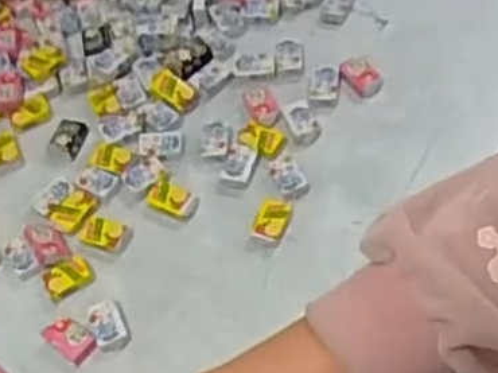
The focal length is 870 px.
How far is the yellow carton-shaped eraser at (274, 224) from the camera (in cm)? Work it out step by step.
Edges: (282, 199), (262, 242)
Real size ~ 2.7 cm
Size in the image = sqrt((282 - 262)**2 + (242 - 199)**2) = 47 px
Depth = focal length * real size / size in the image = 870 * 2.7 / 47 = 50.0 cm
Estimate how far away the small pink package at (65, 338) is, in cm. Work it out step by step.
Edges: (52, 321), (89, 357)
Real size ~ 2.8 cm
Size in the image = sqrt((89 - 52)**2 + (357 - 321)**2) = 52 px
Depth = focal length * real size / size in the image = 870 * 2.8 / 52 = 46.8 cm
